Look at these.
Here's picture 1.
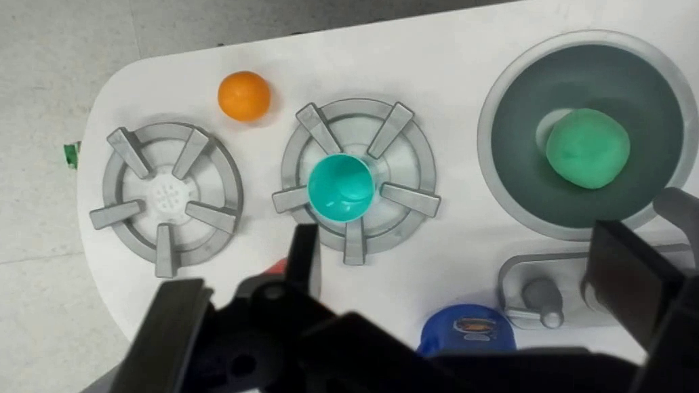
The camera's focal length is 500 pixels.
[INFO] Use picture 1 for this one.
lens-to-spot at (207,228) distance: 18 in
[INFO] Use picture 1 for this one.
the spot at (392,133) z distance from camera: 16 in
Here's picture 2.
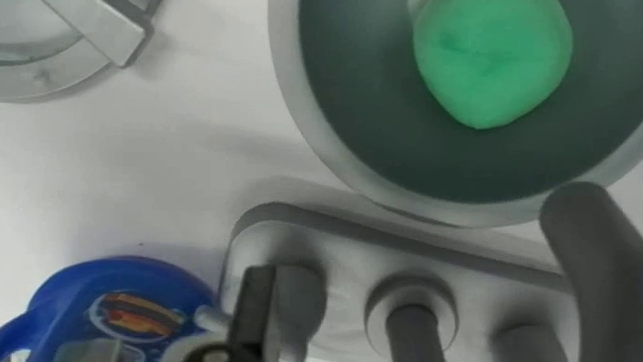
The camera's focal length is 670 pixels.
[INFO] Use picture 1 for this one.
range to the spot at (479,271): 17 in
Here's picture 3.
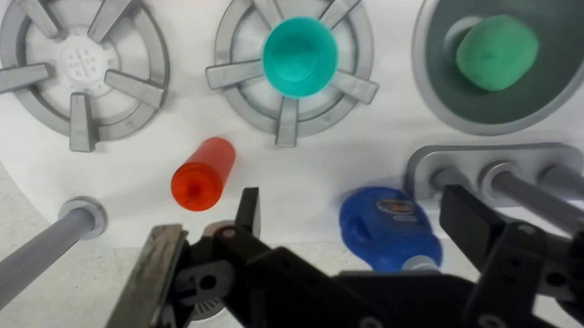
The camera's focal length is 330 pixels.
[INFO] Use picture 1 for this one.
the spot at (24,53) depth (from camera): 45 in
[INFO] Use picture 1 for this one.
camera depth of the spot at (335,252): 17 in
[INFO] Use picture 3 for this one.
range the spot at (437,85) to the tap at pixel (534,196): 5 in
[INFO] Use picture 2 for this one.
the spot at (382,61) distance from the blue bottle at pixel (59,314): 6 in
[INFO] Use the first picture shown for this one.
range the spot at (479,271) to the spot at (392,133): 5 in
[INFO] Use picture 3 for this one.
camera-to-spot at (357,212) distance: 11 in
